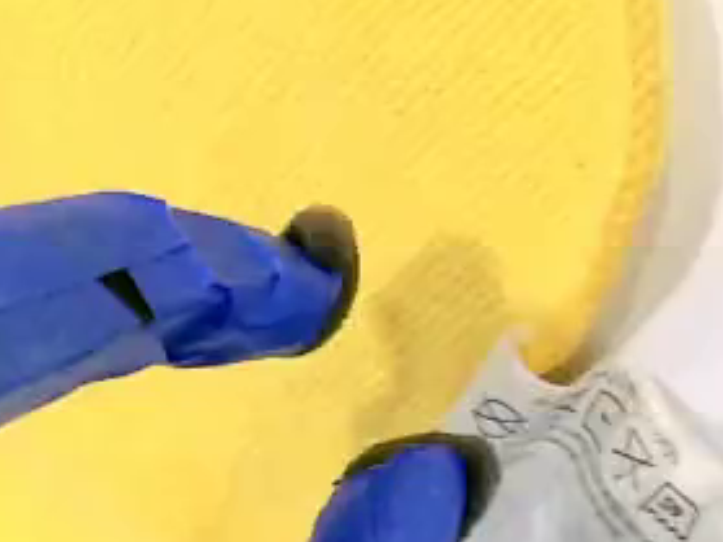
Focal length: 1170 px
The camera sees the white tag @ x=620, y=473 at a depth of 163 millimetres.
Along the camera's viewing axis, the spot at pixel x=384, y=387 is 184 millimetres out.
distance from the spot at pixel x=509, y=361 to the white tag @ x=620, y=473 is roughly 23 millimetres
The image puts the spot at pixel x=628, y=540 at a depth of 164 millimetres.
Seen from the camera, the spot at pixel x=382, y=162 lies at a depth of 180 millimetres.
